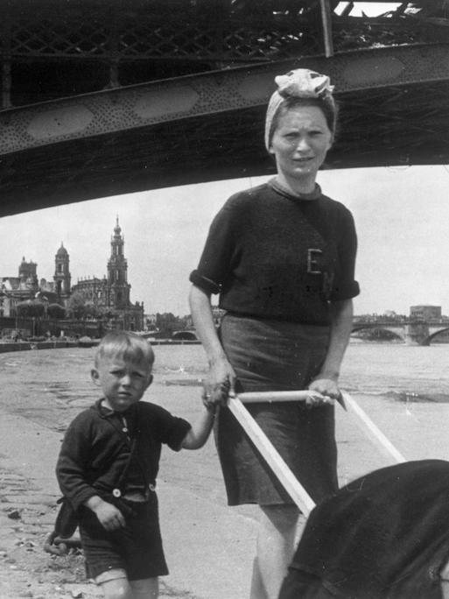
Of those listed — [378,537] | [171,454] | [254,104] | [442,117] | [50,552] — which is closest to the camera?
[378,537]

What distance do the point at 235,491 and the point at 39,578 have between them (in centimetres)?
114

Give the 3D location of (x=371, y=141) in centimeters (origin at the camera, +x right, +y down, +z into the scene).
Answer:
(237, -254, 1381)

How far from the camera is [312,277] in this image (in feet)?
7.87

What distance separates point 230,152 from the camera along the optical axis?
43.1 feet

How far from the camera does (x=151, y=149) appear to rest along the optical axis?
38.3 feet

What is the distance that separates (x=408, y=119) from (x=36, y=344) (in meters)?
43.2

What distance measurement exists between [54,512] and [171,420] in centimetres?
187

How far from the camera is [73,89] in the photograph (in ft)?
41.9

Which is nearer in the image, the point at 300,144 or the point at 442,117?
the point at 300,144

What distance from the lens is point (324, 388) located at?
233cm

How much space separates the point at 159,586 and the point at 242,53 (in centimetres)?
952

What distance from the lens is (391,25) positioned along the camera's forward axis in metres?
11.5

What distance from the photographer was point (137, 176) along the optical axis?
46.5 ft

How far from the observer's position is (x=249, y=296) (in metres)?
2.39

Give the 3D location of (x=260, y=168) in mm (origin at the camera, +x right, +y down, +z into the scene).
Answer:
(590, -2151, 14109)

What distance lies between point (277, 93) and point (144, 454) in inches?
43.0

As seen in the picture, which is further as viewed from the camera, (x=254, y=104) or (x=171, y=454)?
(x=254, y=104)

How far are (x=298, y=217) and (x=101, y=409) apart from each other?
0.78m

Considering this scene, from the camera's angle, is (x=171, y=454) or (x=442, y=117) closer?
(x=171, y=454)

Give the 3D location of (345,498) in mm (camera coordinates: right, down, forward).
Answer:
(243, 400, 1726)

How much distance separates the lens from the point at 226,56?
11.0m

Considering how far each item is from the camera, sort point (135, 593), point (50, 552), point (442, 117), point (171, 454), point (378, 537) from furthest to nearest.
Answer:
point (442, 117) → point (171, 454) → point (50, 552) → point (135, 593) → point (378, 537)
